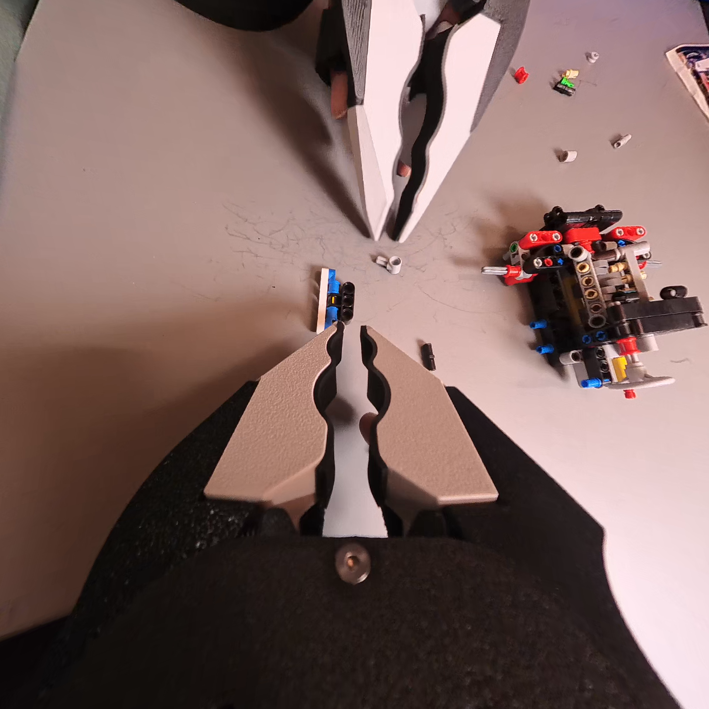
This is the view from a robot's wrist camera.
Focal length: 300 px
> Does pixel [684, 12] lie beyond 21 cm of the camera? Write 1 for yes and 0 for no.
1
> I need to know: is pixel [178, 7] nearer the camera than pixel [192, 342] is? Write 1 for yes and 0 for no.
0
> What's the camera's distance to pixel [102, 159]?
The depth is 16.9 cm.
> What depth does the camera see pixel [71, 348] at?
Roughly 14.5 cm.
> From this vantage point, how far off is pixel [373, 454]?
The depth is 7.5 cm.
> Tell me how far into the scene pixel [412, 253] sits, measured from the camera.
The camera is 19.0 cm from pixel [412, 253].
